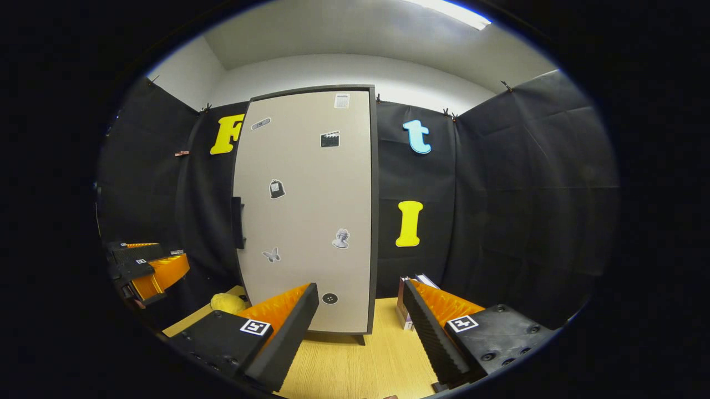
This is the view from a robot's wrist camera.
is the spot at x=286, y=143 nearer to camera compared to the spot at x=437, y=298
no
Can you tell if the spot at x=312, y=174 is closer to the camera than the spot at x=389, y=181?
yes
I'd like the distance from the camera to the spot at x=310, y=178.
37.0 centimetres
